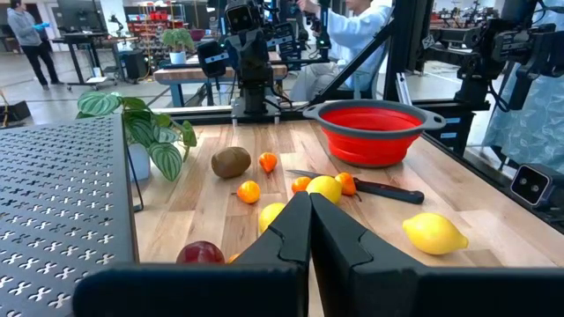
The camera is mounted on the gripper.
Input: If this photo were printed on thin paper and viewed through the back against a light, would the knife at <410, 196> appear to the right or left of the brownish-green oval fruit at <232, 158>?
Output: left
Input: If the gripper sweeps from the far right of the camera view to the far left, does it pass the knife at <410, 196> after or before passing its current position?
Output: before
